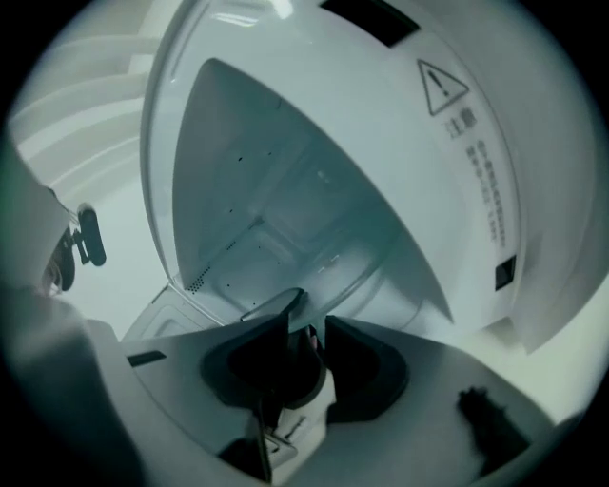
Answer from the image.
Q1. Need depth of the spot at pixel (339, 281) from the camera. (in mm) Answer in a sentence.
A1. The camera sees the spot at pixel (339, 281) at a depth of 243 millimeters.

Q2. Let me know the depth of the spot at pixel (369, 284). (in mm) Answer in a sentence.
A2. The depth of the spot at pixel (369, 284) is 186 millimeters.

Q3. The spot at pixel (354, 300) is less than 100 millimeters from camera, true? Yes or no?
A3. no

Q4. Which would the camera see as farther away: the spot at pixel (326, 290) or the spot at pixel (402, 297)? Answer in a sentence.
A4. Of the spot at pixel (326, 290) and the spot at pixel (402, 297), the more remote from the camera is the spot at pixel (326, 290).

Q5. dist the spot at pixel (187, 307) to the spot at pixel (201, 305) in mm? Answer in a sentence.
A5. Measured point to point, the spot at pixel (187, 307) and the spot at pixel (201, 305) are 23 millimeters apart.

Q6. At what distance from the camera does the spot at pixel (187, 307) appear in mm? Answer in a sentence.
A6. The camera's distance to the spot at pixel (187, 307) comes out to 187 millimeters.

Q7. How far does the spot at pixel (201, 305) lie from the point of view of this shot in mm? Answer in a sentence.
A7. In camera coordinates, the spot at pixel (201, 305) has a depth of 204 millimeters.

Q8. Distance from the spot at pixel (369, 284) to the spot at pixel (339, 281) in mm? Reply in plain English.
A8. Straight-line distance, the spot at pixel (339, 281) to the spot at pixel (369, 284): 65 millimeters.

